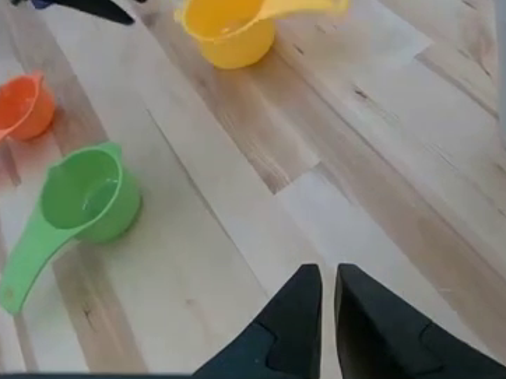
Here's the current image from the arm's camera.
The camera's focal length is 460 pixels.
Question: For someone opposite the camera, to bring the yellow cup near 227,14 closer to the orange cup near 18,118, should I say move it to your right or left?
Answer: Right

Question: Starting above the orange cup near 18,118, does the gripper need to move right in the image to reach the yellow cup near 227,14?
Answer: Yes

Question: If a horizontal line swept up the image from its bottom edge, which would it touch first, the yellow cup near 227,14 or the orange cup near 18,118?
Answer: The orange cup

